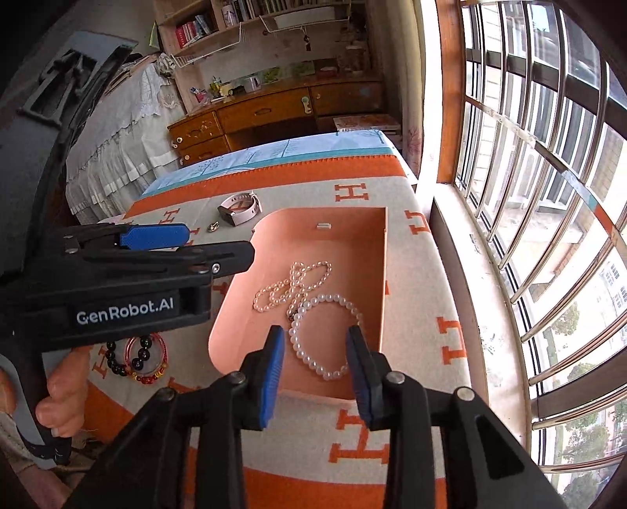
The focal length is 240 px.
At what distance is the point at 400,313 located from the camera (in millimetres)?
203

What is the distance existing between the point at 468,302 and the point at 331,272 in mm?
540

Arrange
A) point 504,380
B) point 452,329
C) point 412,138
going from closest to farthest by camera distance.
1. point 452,329
2. point 504,380
3. point 412,138

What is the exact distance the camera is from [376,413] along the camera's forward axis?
0.065m

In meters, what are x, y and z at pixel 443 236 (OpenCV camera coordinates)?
(0.468, -0.120, 0.775)

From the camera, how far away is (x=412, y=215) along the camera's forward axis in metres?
0.277

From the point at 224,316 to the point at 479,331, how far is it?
0.594m

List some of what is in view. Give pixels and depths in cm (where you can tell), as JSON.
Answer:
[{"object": "tangled pearl necklace", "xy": [292, 286]}, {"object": "beaded bangles", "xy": [137, 356]}, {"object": "pink tray", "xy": [235, 313], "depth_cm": 20.4}, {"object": "pearl bracelet", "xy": [325, 337]}]

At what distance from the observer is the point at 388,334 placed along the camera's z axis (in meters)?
0.193

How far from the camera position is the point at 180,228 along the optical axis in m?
0.169

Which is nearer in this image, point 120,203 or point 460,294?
point 460,294

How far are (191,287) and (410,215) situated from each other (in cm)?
26.8

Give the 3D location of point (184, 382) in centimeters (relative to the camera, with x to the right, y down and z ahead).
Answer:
(-12.9, 11.2, 19.4)

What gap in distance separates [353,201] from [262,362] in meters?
0.271

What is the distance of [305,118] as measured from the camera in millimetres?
1047

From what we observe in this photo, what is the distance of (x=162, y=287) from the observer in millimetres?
67

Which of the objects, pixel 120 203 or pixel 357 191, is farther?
pixel 120 203

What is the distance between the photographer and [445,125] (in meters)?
0.671
